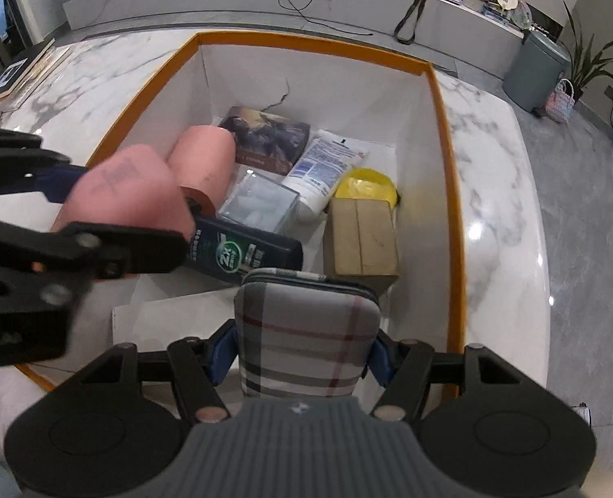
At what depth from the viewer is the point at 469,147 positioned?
0.340 m

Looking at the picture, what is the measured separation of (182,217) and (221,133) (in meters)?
0.156

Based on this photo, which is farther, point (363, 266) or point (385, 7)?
point (385, 7)

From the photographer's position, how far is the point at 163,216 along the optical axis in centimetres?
10.8

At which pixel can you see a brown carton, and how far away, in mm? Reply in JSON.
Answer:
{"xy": [361, 237], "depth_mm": 200}

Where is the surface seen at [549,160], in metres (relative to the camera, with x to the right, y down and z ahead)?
(1.085, -0.400, 0.991)

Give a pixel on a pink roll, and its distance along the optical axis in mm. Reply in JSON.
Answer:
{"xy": [203, 160], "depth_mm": 229}

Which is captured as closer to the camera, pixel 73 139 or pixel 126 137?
pixel 126 137

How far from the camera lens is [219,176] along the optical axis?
237mm

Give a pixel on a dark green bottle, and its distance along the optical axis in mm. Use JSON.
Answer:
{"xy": [241, 253], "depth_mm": 190}

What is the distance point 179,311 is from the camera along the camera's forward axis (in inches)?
7.83

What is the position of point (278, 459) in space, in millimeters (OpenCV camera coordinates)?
(-4, 33, 40)

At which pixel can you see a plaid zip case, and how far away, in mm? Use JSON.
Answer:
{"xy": [306, 330], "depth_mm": 108}

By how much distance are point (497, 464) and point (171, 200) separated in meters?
0.126

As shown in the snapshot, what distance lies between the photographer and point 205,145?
0.235m

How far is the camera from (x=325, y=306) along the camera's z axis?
0.343 ft

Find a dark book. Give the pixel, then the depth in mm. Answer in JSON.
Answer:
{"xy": [266, 138], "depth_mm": 279}

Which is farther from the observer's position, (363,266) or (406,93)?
(406,93)

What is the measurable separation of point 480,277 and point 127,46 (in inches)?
27.74

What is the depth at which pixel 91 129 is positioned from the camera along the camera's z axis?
0.318 m

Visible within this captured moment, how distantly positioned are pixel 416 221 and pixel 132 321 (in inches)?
8.68

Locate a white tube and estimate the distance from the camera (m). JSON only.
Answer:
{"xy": [327, 164], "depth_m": 0.274}

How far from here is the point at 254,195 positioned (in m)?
0.224
